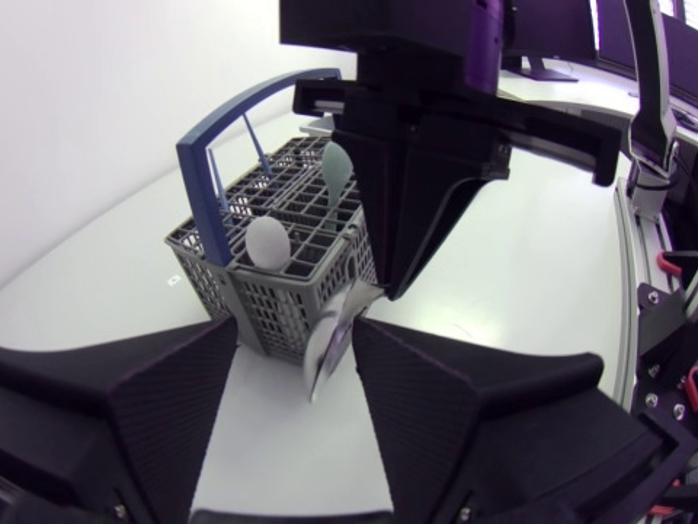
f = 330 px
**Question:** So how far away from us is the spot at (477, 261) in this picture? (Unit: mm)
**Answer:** approximately 365 mm

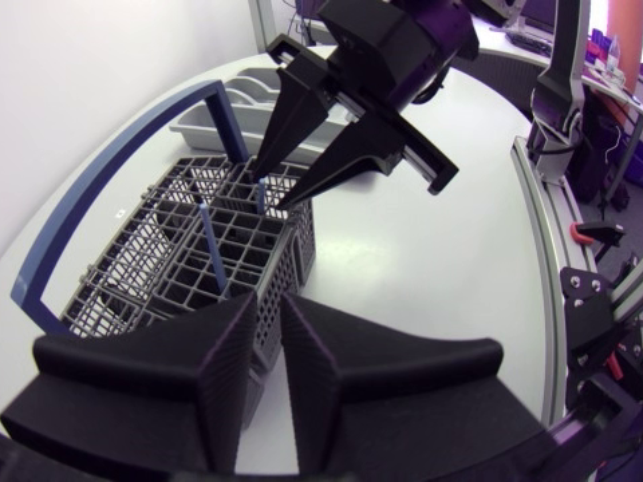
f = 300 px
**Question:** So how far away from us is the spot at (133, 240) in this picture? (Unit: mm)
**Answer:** approximately 214 mm

